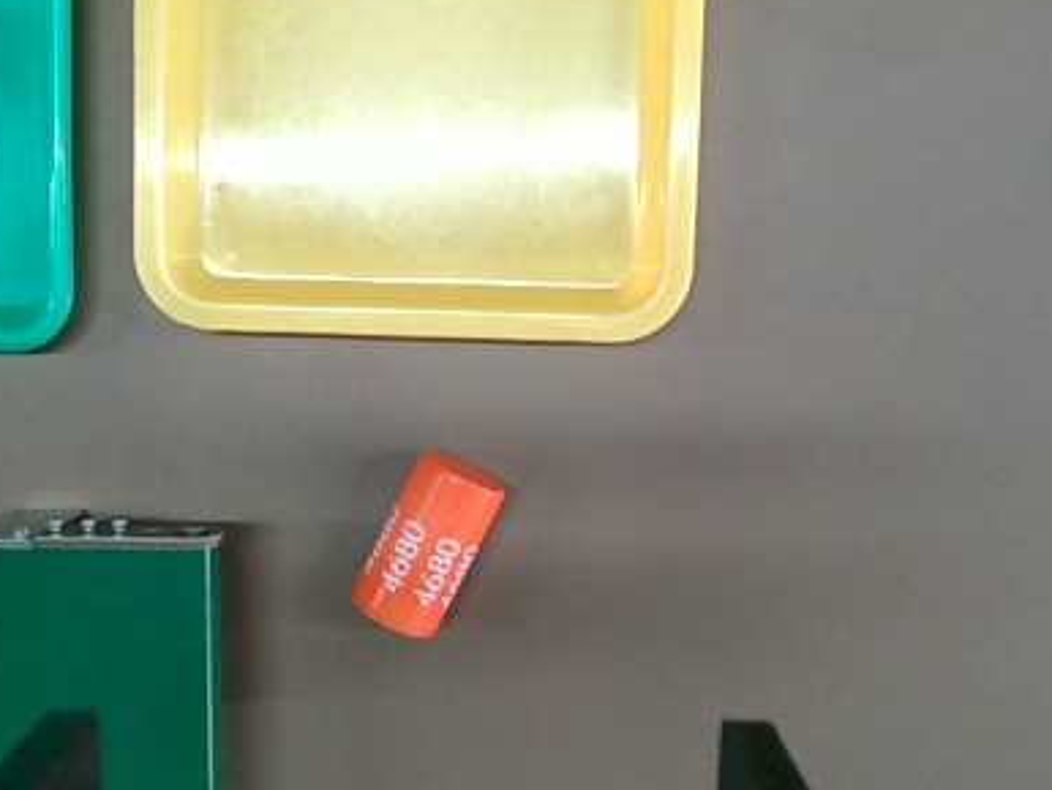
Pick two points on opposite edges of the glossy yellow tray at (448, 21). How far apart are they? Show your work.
True span ≈ 26.4 cm
Edge pixels: (137, 21), (701, 21)
Span in the image = 701 − 137 = 564 px
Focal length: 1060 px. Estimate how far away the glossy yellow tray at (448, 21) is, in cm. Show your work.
Distance = focal length × true span ÷ span in the image = 1060 × 26.4 ÷ 564 = 49.6 cm
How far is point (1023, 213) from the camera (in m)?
0.52
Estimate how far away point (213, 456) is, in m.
0.53
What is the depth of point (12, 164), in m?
0.52
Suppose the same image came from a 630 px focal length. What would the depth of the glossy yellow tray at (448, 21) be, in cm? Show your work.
Distance = focal length × true span ÷ span in the image = 630 × 26.4 ÷ 564 = 29.5 cm
